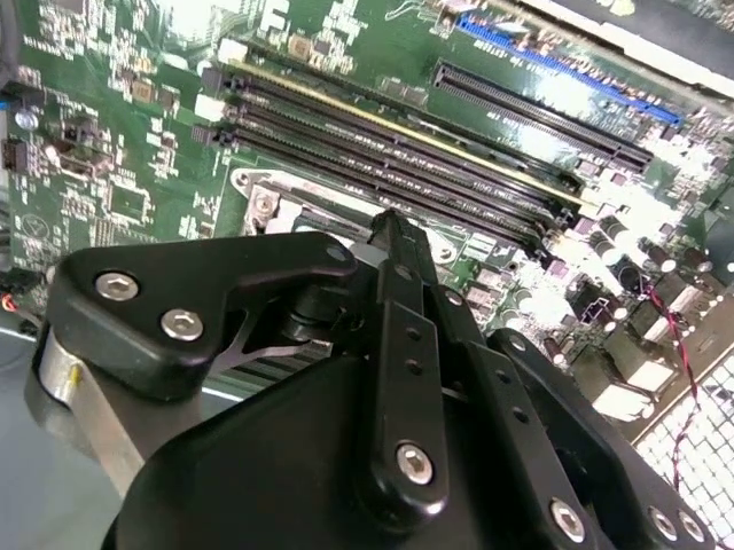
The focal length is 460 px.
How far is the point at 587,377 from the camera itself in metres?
0.23

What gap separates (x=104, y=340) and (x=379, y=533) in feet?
0.16

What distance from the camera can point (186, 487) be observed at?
5.5cm

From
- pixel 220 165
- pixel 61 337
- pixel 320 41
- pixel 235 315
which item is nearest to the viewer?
pixel 61 337

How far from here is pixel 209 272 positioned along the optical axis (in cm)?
8.8

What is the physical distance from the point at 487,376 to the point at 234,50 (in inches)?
5.16

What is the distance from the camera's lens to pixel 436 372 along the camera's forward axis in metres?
0.09

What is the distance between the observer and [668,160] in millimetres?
184

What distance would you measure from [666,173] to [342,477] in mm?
189

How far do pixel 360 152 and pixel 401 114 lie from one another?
0.02 m

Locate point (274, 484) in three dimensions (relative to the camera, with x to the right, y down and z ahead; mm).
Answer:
(-12, 29, 61)

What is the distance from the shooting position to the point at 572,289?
0.22 m

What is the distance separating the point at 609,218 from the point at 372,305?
0.463ft

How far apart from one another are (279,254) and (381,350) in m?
0.04

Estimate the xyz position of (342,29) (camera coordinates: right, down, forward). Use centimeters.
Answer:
(-0.8, -8.7, 16.3)

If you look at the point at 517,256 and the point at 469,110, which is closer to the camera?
the point at 469,110

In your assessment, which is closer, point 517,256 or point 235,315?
point 235,315

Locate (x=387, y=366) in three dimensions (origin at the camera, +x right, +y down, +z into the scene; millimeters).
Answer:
(4, 17, 81)

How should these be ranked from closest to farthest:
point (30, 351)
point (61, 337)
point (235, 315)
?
1. point (61, 337)
2. point (235, 315)
3. point (30, 351)

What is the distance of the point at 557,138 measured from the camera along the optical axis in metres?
0.17

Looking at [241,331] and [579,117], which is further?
[579,117]

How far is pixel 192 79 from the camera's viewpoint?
0.17 metres

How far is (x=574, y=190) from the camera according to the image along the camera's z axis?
176mm
